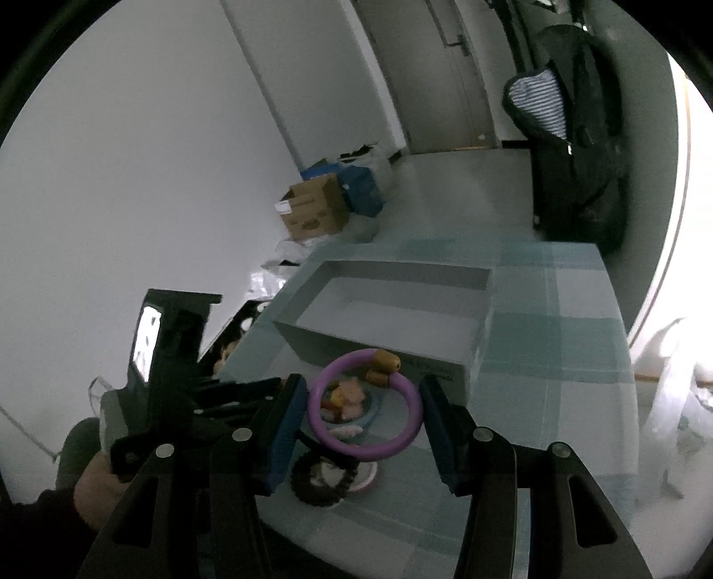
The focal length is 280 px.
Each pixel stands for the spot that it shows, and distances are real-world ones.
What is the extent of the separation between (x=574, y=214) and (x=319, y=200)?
0.948 meters

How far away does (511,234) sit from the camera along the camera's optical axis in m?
0.982

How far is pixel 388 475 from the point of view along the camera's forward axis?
0.558 ft

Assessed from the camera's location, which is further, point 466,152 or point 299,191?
point 466,152

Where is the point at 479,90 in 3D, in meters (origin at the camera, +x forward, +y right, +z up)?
(1.519, 0.918, 1.747)

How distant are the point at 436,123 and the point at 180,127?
202.4 cm

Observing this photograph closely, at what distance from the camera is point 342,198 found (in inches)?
46.33

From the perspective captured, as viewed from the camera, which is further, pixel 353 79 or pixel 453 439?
pixel 353 79

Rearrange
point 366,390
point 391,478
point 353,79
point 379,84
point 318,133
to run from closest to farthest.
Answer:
point 391,478, point 366,390, point 318,133, point 353,79, point 379,84

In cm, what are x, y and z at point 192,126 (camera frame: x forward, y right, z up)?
(73.9, -67.0, 71.8)

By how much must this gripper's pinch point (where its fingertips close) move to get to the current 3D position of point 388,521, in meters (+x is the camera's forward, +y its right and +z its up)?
(0.015, 0.015, -0.105)

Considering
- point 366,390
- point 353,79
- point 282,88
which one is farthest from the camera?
point 353,79

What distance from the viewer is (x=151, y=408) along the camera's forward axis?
99 millimetres

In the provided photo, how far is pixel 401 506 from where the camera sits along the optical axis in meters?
0.150

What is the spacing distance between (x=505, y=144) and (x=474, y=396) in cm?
239.8

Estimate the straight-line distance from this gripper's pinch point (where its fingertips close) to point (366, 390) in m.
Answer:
0.103

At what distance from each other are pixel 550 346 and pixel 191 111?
127.6cm

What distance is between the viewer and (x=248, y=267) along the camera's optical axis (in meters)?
1.109

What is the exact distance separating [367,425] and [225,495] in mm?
171

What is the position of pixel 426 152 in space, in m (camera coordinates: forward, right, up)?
(2.173, 0.570, 1.440)

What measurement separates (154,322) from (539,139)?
531 millimetres

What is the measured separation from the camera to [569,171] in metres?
0.319

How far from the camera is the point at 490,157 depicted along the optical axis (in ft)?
5.617

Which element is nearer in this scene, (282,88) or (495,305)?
(495,305)

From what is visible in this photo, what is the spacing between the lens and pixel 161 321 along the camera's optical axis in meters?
0.113

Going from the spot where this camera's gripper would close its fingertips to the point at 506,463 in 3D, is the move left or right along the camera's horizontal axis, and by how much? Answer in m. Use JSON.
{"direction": "right", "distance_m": 0.036}

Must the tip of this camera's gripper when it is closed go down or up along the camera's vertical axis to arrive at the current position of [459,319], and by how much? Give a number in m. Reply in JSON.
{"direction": "up", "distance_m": 0.027}
